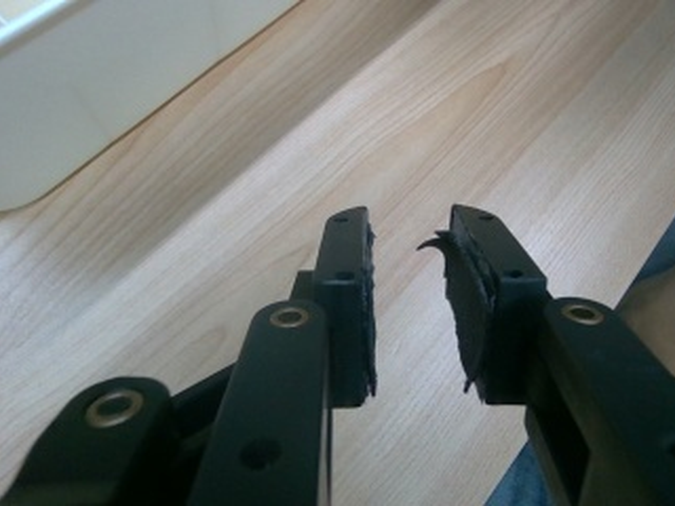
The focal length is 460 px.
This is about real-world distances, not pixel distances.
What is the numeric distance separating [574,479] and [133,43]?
17.0 cm

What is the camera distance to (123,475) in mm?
51

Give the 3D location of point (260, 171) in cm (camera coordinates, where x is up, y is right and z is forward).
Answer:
(3.5, -3.3, 20.3)

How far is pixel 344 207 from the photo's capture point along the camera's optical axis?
204 millimetres

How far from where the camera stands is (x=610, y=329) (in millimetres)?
68

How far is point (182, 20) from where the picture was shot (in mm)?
165

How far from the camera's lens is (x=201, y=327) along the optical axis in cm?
18.5

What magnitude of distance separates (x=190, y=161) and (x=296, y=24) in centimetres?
8.6

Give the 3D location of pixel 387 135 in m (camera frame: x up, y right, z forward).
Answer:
(0.055, 0.024, 0.216)

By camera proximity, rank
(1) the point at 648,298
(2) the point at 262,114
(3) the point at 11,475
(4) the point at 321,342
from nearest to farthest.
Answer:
1. (4) the point at 321,342
2. (3) the point at 11,475
3. (2) the point at 262,114
4. (1) the point at 648,298

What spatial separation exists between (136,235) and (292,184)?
0.066m

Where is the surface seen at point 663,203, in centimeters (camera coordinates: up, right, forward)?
(2.7, 17.5, 23.0)

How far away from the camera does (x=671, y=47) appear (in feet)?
0.839

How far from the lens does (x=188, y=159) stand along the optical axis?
20.0cm

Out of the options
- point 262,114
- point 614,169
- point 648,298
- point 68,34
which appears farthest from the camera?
point 648,298

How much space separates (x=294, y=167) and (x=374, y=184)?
0.120ft

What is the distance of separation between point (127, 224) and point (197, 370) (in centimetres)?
6.5

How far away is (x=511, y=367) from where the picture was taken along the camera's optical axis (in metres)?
0.082

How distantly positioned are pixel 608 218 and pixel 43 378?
0.257 m

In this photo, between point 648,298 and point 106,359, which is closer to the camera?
point 106,359

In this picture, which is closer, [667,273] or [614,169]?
[614,169]

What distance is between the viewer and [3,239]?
183 millimetres

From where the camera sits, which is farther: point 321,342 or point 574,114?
point 574,114
